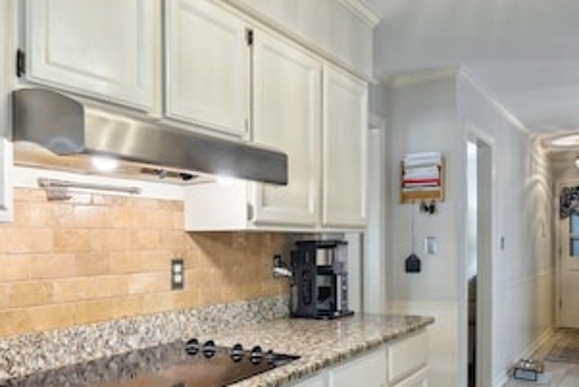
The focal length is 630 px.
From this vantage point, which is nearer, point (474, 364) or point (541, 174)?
point (474, 364)

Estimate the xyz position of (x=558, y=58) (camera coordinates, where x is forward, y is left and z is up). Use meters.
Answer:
(4.33, -1.75, 0.89)

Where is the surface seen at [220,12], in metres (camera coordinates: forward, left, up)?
(2.18, 0.25, 0.63)

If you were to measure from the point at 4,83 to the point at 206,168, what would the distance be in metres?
0.62

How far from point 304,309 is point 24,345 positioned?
1.55 meters

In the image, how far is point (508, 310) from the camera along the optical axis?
600 centimetres

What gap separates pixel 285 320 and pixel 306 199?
638 mm

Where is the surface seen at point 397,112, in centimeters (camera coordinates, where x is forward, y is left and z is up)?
(477, -78, 60)

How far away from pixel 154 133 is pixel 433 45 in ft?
9.22

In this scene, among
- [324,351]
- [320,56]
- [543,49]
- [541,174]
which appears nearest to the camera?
[324,351]

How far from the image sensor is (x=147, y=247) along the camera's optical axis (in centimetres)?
232

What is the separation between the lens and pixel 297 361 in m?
2.09

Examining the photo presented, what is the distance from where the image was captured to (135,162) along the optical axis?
1.57m

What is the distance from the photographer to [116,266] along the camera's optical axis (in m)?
2.16

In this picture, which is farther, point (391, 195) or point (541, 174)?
point (541, 174)

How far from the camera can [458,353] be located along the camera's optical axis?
444cm

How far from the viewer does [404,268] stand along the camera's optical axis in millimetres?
4660

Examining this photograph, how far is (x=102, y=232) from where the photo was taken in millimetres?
2111

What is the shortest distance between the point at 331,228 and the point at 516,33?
5.85 ft

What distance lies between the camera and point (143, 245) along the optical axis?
2.30m

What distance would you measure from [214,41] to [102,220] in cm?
73

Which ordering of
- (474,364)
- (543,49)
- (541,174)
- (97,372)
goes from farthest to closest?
(541,174) → (474,364) → (543,49) → (97,372)
